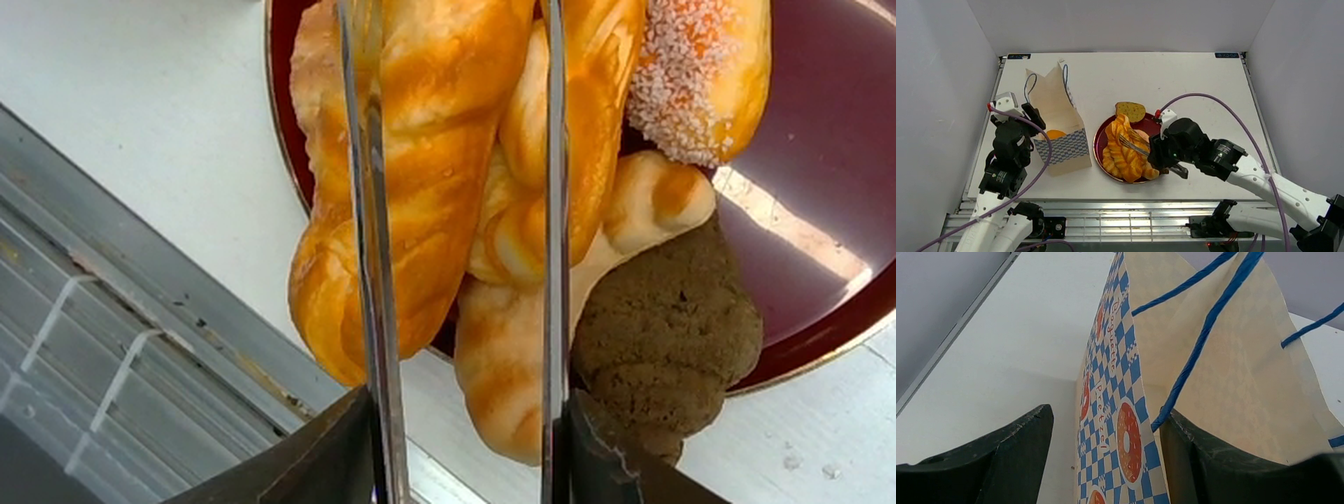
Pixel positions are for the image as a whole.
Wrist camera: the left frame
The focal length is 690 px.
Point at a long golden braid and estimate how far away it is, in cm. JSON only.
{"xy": [446, 56], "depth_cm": 18.4}
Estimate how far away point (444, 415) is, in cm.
32.1
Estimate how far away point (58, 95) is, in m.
0.35
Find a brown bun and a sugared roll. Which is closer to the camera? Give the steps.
Brown bun: pixel (664, 328), depth ~ 23.9 cm
Sugared roll: pixel (709, 20), depth ~ 19.3 cm
Compare the depths: 19.3 < 23.9
Closer: sugared roll
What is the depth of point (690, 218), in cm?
22.5
